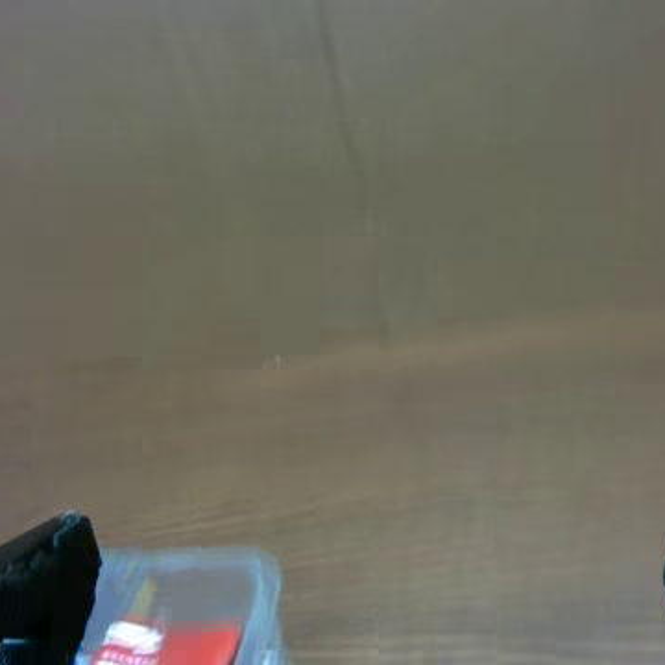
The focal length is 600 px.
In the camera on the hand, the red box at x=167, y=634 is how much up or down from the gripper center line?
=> Down 17.4 cm
